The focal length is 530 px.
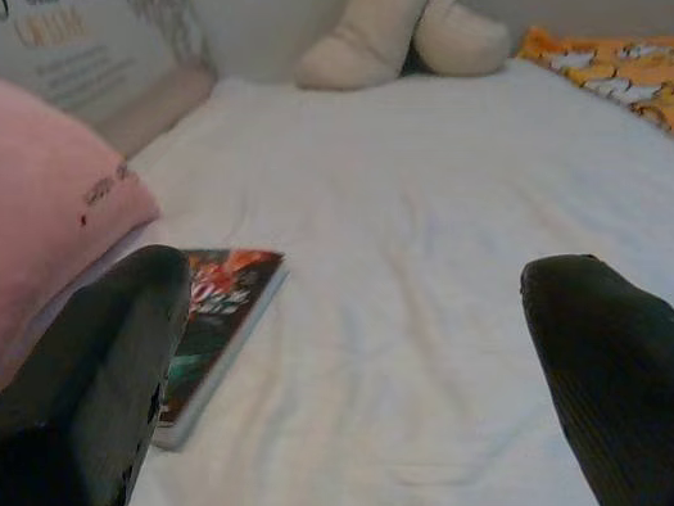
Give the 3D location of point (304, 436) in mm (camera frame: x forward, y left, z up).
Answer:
(319, 20, -111)

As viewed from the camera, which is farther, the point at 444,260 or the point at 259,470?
the point at 444,260

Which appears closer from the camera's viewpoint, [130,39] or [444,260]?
[444,260]

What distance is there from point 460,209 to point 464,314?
19.3 cm

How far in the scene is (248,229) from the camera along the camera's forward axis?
1.866 ft

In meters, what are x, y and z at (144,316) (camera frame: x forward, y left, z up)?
(0.077, 0.029, -0.010)

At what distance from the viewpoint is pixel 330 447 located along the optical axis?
312 millimetres

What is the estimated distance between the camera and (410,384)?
352 mm

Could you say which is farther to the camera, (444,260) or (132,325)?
(444,260)

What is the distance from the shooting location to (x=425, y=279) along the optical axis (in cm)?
46.0

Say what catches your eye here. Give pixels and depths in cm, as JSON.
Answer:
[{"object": "book", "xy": [216, 315], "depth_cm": 41.1}, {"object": "printed cushion", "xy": [44, 13], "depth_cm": 74.3}]

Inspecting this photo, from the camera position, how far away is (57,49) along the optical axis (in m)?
0.762

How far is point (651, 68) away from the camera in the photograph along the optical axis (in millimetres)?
1042

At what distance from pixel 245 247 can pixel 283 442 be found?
0.252 m

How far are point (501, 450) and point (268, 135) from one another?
694 mm

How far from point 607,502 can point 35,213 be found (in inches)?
17.70

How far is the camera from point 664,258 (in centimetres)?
46.4

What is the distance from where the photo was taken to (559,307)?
0.288 ft
